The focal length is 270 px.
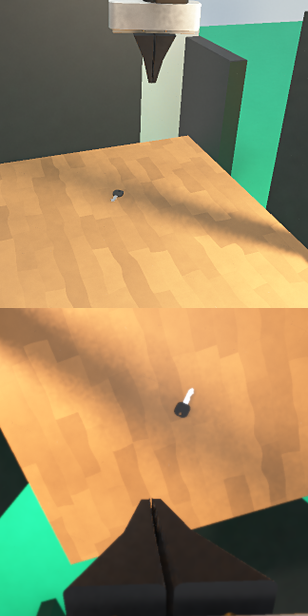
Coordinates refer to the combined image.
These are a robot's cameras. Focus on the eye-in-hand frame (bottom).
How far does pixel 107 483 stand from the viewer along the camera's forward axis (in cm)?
37.5

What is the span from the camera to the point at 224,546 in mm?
830

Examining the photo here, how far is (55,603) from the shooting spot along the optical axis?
1.427 m

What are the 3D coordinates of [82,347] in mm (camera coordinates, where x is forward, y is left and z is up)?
(313, 85, 134)

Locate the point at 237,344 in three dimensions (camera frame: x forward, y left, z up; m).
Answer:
(0.329, -0.096, 0.138)

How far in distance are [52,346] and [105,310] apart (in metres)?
0.074

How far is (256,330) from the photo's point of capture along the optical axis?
0.325 metres

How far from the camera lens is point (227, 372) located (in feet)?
1.112

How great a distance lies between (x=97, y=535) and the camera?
1.323 ft

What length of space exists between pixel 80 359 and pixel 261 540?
2.367 feet

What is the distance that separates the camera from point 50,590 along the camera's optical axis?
1433 millimetres

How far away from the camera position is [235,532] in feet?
2.860
